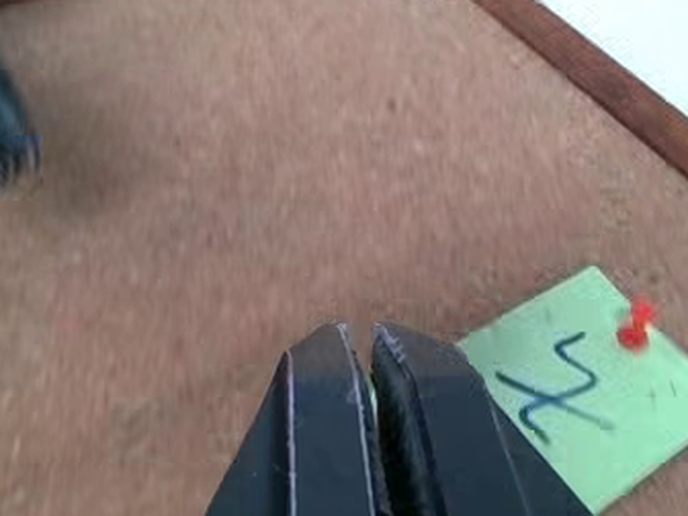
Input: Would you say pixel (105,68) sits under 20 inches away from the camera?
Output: yes
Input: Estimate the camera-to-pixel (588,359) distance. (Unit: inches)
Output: 7.9 inches
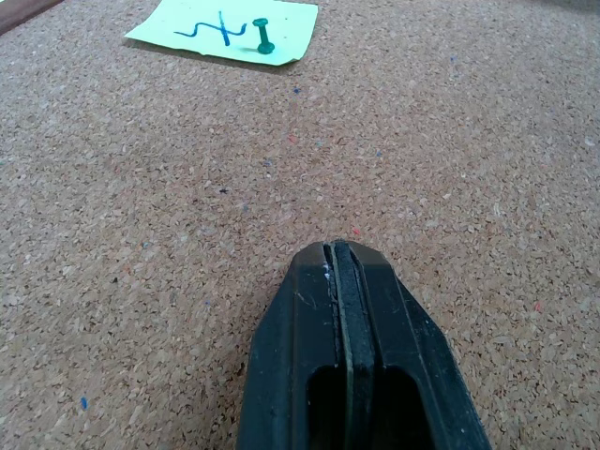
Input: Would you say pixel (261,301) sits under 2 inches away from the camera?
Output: no
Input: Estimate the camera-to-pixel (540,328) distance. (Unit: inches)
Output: 3.9 inches
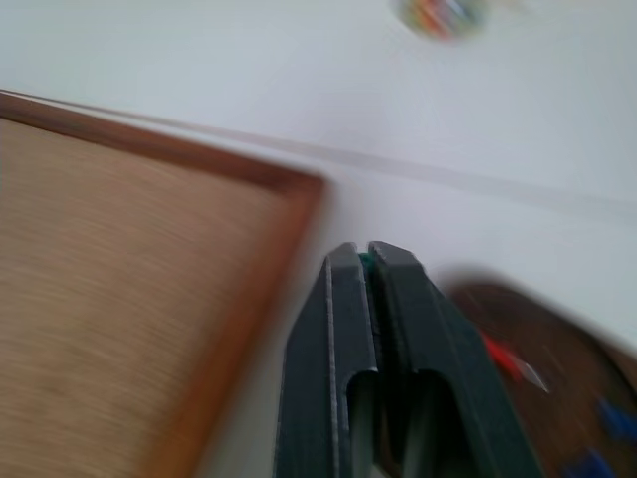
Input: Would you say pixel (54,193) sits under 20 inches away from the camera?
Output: yes
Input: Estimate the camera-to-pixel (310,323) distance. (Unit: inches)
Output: 2.7 inches
